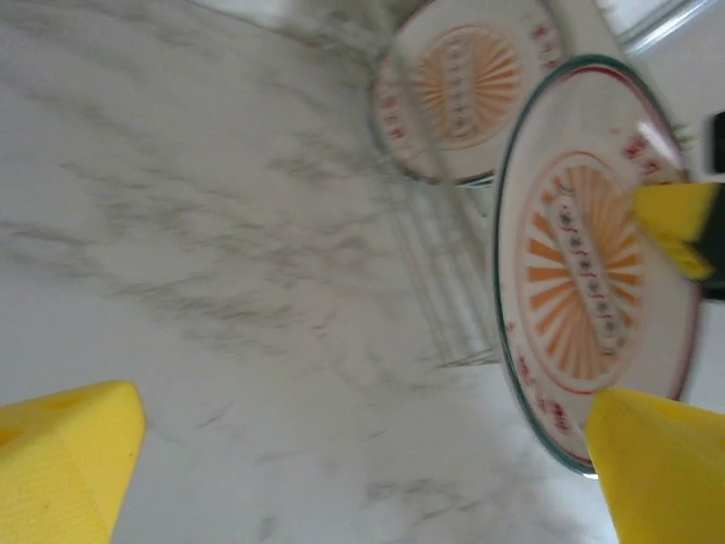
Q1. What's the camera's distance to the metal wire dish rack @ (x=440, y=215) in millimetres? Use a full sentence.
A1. The metal wire dish rack @ (x=440, y=215) is at a depth of 525 mm.

